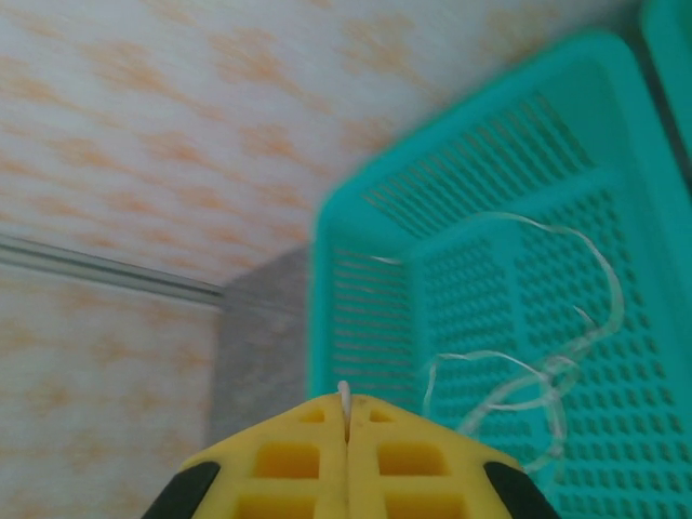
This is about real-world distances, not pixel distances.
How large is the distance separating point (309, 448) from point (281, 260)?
562 millimetres

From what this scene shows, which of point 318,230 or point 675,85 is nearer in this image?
point 675,85

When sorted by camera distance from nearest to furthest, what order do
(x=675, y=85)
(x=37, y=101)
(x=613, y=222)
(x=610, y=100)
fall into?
(x=675, y=85), (x=610, y=100), (x=613, y=222), (x=37, y=101)

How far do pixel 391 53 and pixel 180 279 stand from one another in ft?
1.857

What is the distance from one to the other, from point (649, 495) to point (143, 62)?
0.435 meters

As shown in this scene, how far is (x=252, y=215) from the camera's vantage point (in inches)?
20.65

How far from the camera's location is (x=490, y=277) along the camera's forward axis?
1.164 ft

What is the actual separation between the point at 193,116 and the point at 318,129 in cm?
10.8

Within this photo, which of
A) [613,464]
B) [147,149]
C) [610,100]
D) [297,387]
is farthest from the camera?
[297,387]

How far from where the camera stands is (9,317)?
0.575 meters

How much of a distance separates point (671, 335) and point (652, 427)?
2.19 inches

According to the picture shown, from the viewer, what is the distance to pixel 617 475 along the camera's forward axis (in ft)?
0.832

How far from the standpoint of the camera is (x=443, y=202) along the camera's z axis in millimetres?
364

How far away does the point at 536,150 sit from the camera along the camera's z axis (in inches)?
11.97

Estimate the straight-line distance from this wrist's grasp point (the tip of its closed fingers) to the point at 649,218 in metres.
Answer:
0.221

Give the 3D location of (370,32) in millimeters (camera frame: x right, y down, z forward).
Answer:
(14, -151, 285)

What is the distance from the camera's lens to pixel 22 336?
1.902 ft

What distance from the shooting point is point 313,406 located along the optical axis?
0.271ft

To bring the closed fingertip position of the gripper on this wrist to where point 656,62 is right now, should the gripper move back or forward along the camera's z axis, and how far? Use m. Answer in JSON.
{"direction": "forward", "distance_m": 0.113}

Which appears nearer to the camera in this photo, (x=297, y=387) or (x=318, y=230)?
(x=318, y=230)

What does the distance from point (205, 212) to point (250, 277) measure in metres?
0.190

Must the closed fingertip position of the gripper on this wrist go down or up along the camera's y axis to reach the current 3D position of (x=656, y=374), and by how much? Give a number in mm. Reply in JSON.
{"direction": "down", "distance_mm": 36}

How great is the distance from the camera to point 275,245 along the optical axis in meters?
0.607

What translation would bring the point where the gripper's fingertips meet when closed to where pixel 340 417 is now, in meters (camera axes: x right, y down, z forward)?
(-0.002, -0.005, -0.015)

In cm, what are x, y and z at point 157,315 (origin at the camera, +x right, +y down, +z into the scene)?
(-32.7, 10.0, 71.2)

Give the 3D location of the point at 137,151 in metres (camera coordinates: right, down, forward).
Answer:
(-0.206, -0.101, 0.408)

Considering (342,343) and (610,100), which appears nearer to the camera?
(610,100)
